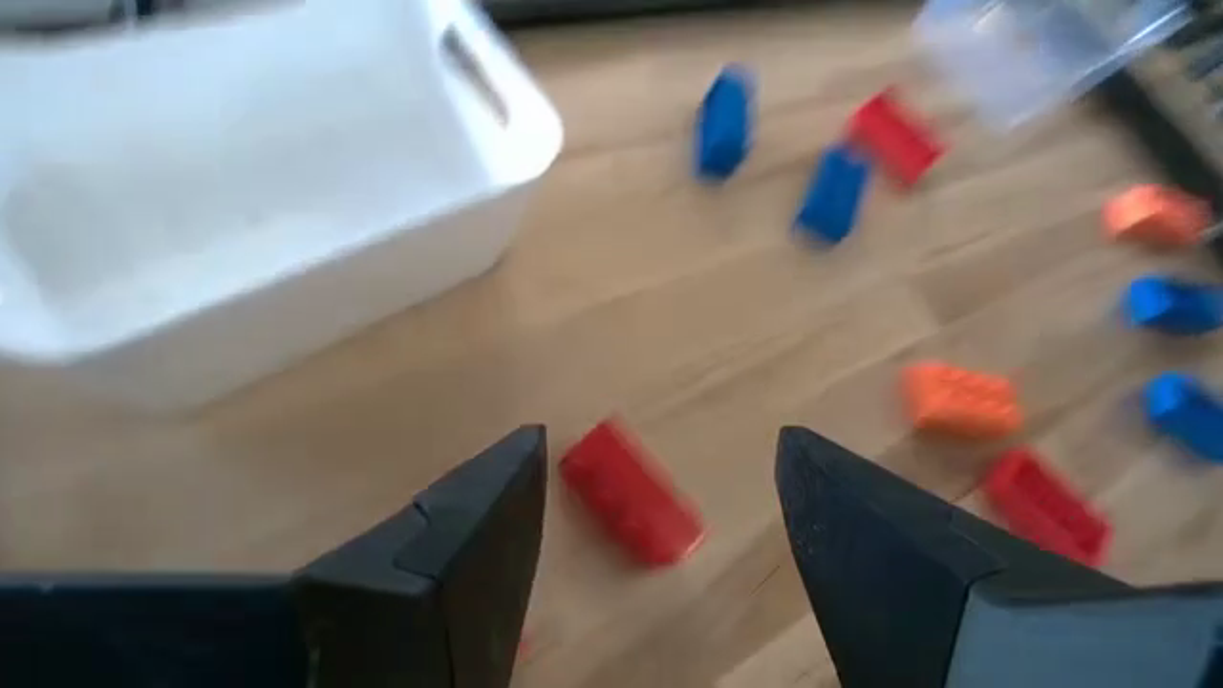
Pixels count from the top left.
Question: Knock the blue block at [826, 218] into the red block at [618, 480]: which way does the red block at [618, 480] go on camera, right or left?
Answer: left

Question: Tap the blue block at [826, 218] on its right side, camera view. Does the blue block at [826, 218] end up farther or closer, relative to the red block at [618, 480]?
Answer: closer

Question: Does reaching the blue block at [826, 218] with the camera take a longer move than reaching the red block at [618, 480]?
Answer: yes

Question: Is the sign of range_to(the blue block at [826, 218]) minus range_to(the red block at [618, 480]) negative or positive?
Answer: positive

